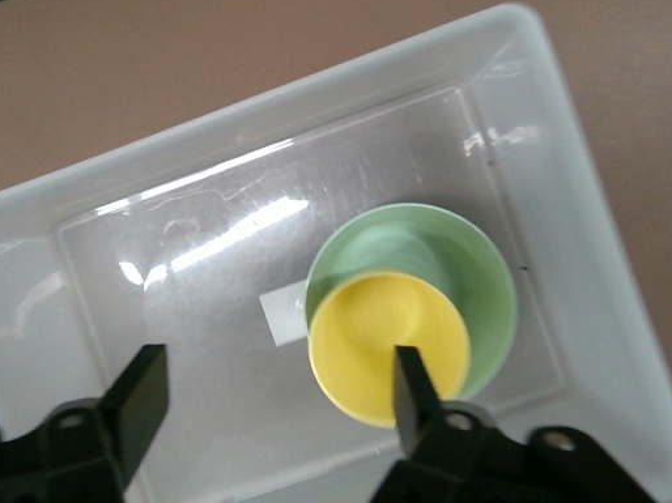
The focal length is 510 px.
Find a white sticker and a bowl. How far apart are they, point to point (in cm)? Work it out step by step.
White sticker: pixel (281, 314), depth ≈ 33.8 cm
Bowl: pixel (424, 248), depth ≈ 32.8 cm
Offset across the image ≈ 10.3 cm
Depth offset = 33.8 - 32.8 = 1.0 cm
Distance = sqrt(offset across the image^2 + depth offset^2) = sqrt(10.3^2 + 1.0^2) = 10.3 cm
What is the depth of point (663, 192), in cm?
32.5
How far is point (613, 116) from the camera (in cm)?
32.7
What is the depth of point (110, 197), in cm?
33.3
